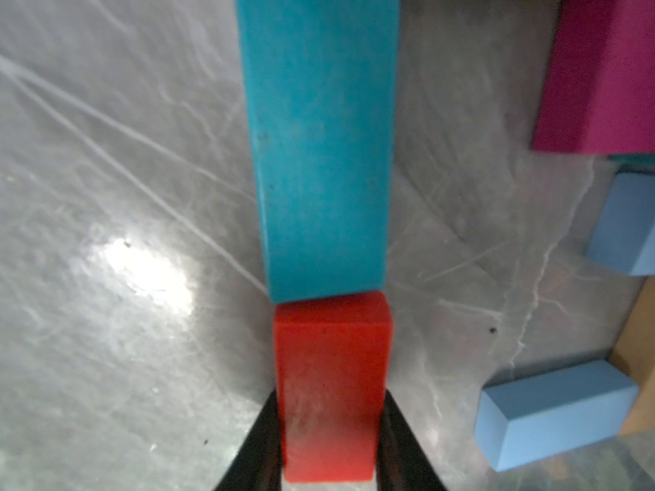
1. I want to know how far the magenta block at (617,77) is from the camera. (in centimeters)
about 6.0 cm
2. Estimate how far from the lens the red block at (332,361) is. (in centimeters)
about 7.0 cm
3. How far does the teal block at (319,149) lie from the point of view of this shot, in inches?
about 2.2 in
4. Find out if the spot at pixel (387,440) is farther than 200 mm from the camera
no
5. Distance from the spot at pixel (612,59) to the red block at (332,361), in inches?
about 3.6 in
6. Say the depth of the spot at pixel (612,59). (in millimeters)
about 58 mm
